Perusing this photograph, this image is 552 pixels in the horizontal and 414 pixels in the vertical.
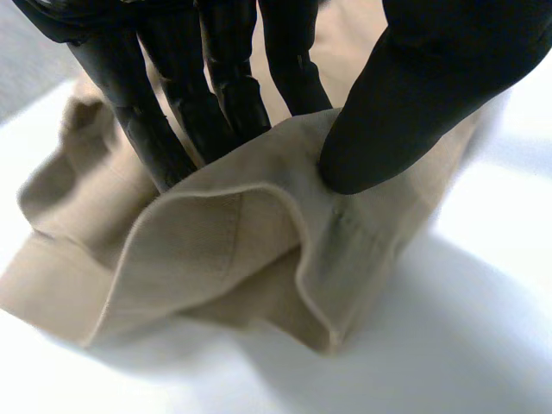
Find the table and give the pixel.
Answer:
(448, 346)

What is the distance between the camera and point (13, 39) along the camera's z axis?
630 mm

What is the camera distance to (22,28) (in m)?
0.63

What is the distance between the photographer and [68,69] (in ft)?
2.27

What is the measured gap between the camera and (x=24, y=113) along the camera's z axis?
2.164 feet

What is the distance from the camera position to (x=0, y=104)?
660 mm

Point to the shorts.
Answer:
(216,250)

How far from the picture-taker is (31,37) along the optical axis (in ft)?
2.11

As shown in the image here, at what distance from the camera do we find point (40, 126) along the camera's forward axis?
1.949 ft

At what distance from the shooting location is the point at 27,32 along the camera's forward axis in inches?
25.07
